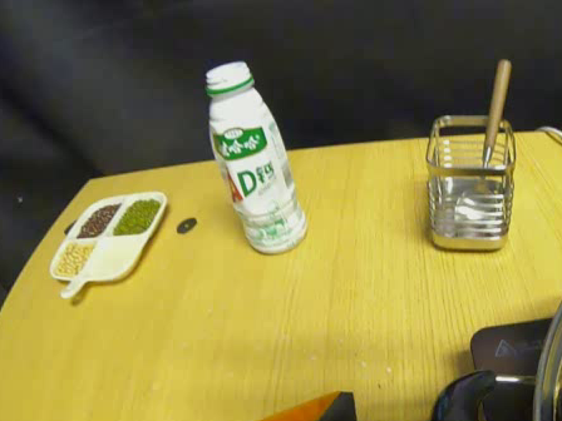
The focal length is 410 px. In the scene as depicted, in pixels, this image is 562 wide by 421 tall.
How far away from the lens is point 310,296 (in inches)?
13.88

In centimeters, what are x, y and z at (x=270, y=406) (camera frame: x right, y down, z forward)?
(-2.2, 16.3, 27.3)

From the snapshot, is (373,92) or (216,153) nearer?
(216,153)

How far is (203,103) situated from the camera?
63.8 centimetres

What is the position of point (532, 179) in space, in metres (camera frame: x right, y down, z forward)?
(0.284, -0.043, 0.392)

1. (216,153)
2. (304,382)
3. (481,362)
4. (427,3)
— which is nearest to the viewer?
(481,362)

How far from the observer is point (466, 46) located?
51.5 centimetres

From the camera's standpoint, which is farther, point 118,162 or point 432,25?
point 118,162

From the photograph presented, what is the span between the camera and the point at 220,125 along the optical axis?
336mm

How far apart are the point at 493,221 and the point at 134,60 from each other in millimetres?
591

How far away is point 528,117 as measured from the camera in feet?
1.821

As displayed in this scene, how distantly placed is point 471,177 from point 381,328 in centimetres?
16.1

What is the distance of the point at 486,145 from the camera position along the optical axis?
32.5 centimetres

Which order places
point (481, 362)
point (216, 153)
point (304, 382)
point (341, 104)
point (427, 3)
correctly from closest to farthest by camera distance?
1. point (481, 362)
2. point (304, 382)
3. point (216, 153)
4. point (427, 3)
5. point (341, 104)

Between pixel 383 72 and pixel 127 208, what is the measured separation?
43.6 centimetres

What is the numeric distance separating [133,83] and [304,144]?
12.72 inches

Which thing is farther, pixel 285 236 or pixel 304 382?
pixel 285 236

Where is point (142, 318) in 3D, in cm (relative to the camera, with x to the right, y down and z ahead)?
(-15.3, 11.9, 38.8)

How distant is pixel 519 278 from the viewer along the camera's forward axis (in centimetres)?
29.2

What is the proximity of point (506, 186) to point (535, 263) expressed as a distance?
9.0cm

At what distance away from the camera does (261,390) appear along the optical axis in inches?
11.30

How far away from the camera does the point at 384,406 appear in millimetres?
244

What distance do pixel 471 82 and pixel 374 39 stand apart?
0.569ft
